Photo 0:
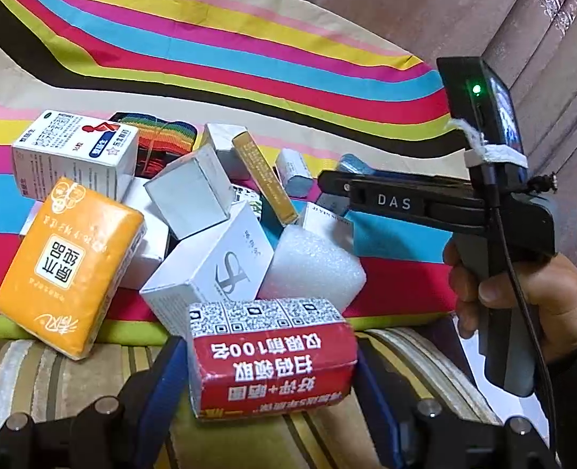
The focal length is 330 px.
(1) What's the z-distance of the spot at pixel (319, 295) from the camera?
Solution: About 21.2 cm.
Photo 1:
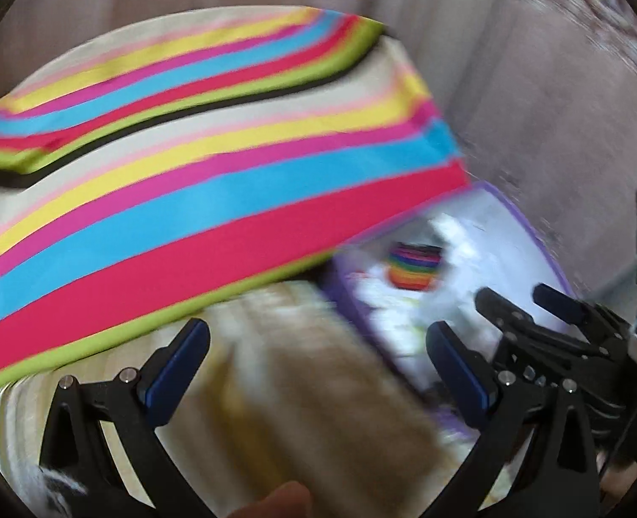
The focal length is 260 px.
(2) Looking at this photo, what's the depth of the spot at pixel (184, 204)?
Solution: About 23.3 cm.
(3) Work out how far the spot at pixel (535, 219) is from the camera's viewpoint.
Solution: About 71.3 cm.
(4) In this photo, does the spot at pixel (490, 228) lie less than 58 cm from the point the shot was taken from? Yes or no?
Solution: Yes.
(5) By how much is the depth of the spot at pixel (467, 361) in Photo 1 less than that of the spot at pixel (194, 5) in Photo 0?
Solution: 39.9 cm.
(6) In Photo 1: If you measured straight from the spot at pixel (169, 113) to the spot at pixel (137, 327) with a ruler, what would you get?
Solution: About 33.8 cm.
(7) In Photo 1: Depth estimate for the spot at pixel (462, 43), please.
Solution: About 58.6 cm.
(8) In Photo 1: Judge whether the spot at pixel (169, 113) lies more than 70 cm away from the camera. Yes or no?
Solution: No.
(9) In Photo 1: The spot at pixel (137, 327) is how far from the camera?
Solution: About 16.4 cm.
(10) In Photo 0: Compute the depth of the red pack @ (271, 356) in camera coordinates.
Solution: About 9.8 cm.
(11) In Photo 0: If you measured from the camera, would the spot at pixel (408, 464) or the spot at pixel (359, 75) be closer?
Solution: The spot at pixel (408, 464).
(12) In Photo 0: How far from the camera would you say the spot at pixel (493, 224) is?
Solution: About 14.4 cm.
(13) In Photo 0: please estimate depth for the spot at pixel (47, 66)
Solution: About 28.4 cm.
